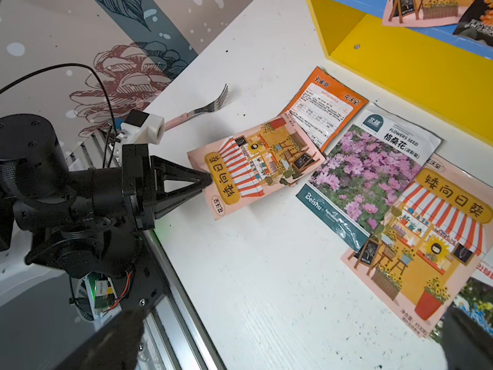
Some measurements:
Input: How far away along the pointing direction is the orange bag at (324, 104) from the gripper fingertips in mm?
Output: roughly 399 millimeters
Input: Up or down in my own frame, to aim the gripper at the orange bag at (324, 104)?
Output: down
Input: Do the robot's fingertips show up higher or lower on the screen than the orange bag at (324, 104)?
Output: lower
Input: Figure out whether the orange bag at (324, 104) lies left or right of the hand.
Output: right
